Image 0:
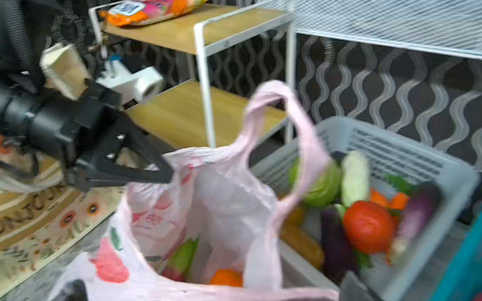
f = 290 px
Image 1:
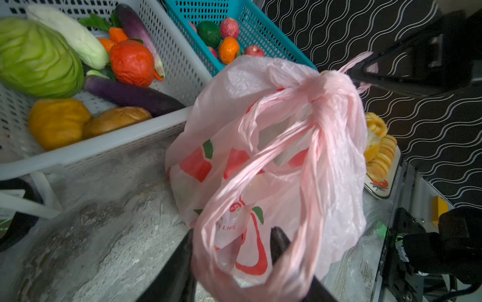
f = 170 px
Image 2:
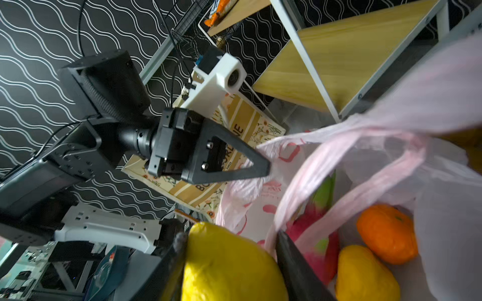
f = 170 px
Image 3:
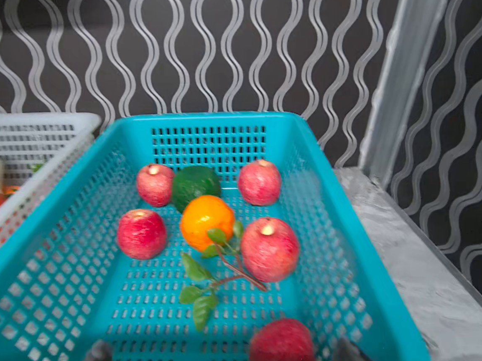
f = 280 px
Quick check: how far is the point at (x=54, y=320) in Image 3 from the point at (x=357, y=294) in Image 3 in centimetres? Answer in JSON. {"result_cm": 22.7}
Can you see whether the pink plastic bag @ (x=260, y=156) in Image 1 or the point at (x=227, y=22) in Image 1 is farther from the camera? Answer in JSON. {"result": "point at (x=227, y=22) in Image 1"}
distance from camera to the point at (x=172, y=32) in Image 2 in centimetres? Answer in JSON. {"result_cm": 51.2}
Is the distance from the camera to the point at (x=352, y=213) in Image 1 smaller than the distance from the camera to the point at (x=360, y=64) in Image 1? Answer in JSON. {"result": true}
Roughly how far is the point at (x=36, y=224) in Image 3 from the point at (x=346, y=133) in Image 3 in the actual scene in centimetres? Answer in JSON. {"result_cm": 46.9}
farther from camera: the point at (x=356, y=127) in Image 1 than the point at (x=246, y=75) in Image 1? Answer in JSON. {"result": false}
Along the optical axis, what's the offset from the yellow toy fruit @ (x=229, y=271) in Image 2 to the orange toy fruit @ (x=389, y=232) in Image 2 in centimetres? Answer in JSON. {"result_cm": 15.5}
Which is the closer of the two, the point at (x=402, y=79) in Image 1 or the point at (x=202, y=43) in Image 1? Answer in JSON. {"result": "point at (x=402, y=79) in Image 1"}
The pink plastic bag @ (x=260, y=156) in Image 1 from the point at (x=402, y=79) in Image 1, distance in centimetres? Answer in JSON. {"result_cm": 19.3}
